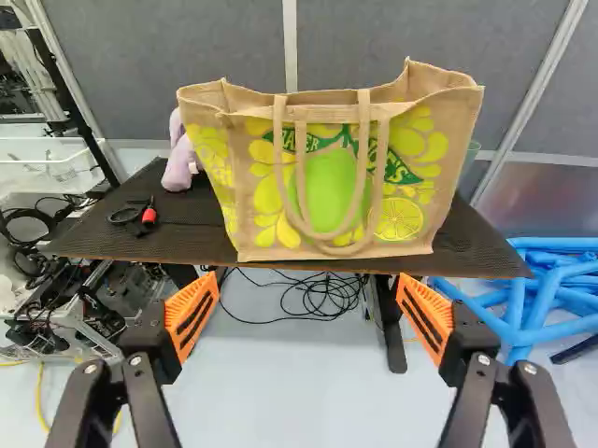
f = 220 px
Checking: how far is the desk seen at (x=104, y=228) from my camera right now (cm)?
Answer: approx. 51.9 cm
